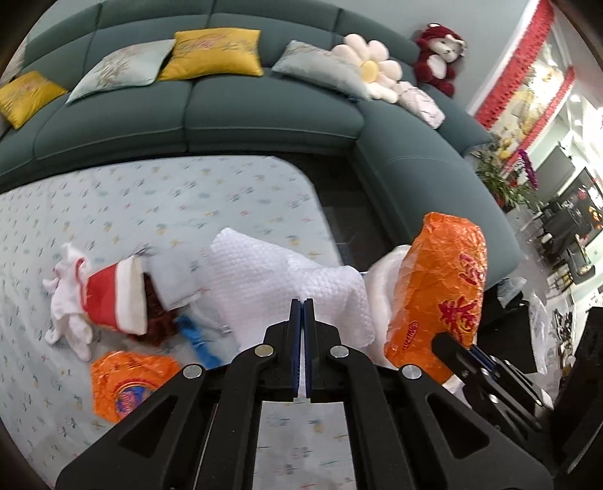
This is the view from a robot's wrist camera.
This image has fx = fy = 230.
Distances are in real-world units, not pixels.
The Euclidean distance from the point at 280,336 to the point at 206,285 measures 20.2 cm.
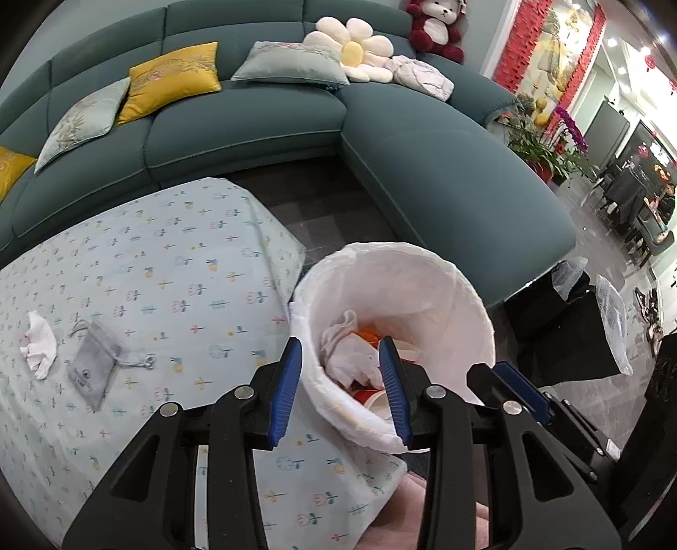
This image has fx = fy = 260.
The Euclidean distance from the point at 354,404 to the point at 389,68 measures 145.9 cm.
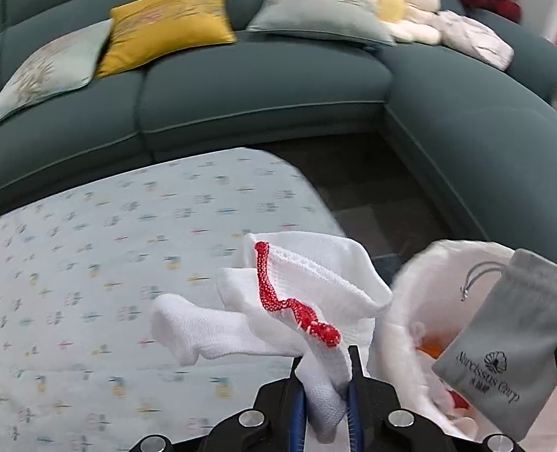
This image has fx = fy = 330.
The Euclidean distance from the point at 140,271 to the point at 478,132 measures 69.4 cm.
